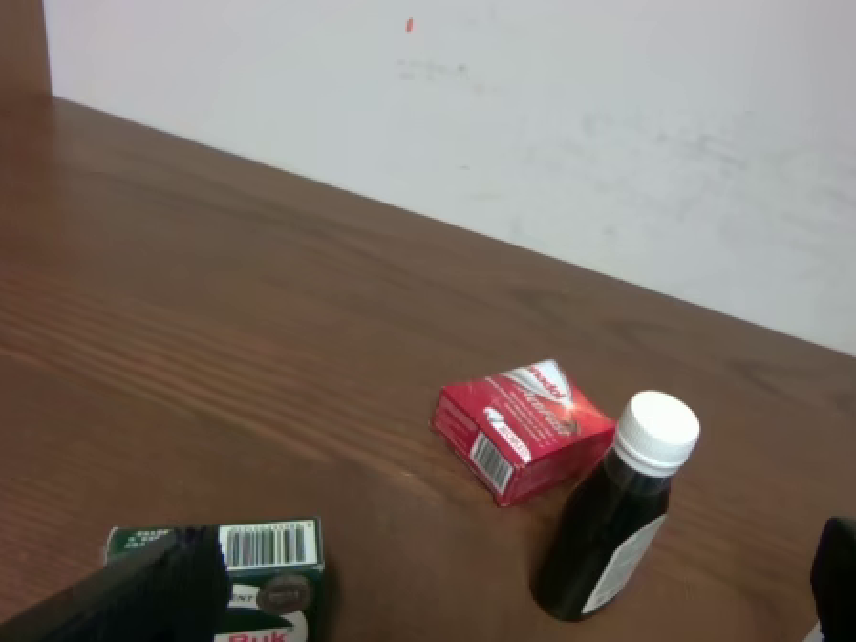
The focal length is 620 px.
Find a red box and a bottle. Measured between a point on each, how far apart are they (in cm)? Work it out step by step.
Red box: pixel (520, 425), depth ≈ 33.5 cm
Bottle: pixel (618, 505), depth ≈ 25.4 cm
Gap across the image ≈ 4.4 cm
Depth gap = 33.5 - 25.4 = 8.1 cm
Total distance = sqrt(gap across the image^2 + depth gap^2) = sqrt(4.4^2 + 8.1^2) = 9.2 cm
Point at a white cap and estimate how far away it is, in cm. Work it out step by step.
Pixel: (660, 427)
Edges: (637, 471), (674, 397)
Span in pixels = sqrt((674 - 637)^2 + (471 - 397)^2) = 83 px
Physical span ≈ 3.3 cm
Depth = focal length * physical span / span in pixels = 620 * 3.3 / 83 = 24.7 cm
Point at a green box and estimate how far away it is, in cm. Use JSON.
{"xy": [268, 629], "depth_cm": 21.3}
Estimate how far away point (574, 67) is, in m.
0.552
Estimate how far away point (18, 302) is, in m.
0.371
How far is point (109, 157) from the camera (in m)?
0.572
